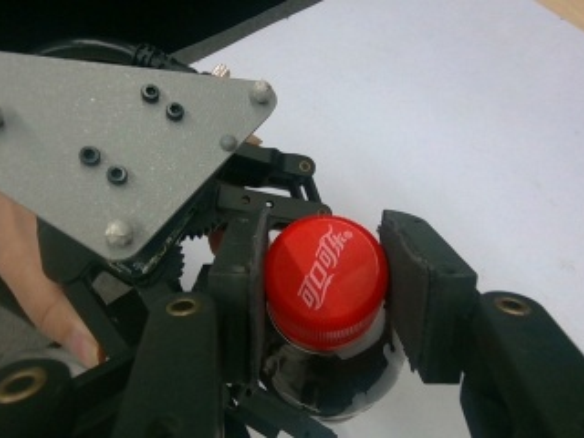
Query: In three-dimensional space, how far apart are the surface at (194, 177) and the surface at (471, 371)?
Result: 7.4 cm
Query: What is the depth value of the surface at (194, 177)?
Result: 10.0 cm
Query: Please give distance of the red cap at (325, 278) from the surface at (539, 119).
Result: 38.6 cm
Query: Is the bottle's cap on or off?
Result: On, closed
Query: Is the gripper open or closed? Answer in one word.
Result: Closed
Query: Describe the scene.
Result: A black gripper with two padded jaws is positioned around a bottle with a red cap that has white writing on it. A grey metal plate with black screws is at the upper left, and part of a person's hand shows at the left edge. The surface in the background is white.
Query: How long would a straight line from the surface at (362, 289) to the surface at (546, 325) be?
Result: 3.4 cm
